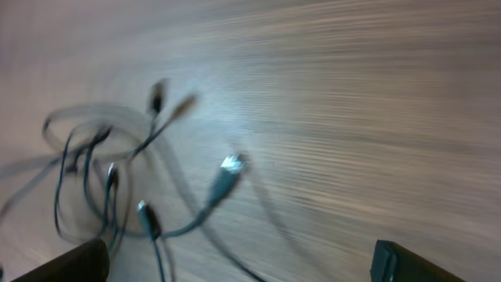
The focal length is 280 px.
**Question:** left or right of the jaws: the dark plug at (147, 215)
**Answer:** Left.

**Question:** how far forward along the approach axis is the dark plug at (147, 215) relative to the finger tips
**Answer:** 15.5 cm.

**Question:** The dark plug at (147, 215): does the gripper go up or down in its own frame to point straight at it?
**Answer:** Down.

